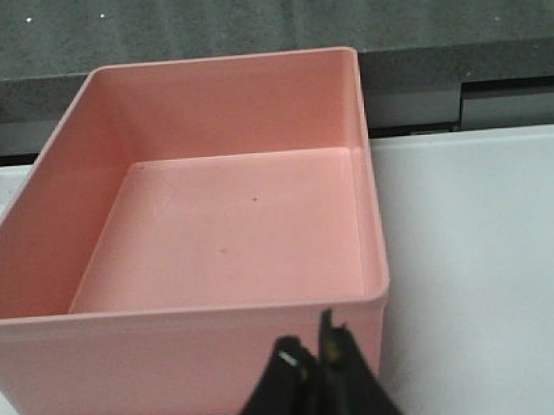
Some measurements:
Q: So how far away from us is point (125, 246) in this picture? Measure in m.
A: That's 0.539 metres.
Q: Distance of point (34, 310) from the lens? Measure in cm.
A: I'd say 44.1 centimetres.
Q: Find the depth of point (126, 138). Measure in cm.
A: Close to 62.3 centimetres.
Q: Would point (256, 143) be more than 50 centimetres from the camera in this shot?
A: yes
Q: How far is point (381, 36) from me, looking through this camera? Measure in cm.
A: I'd estimate 60.7 centimetres.
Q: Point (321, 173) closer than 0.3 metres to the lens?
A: no
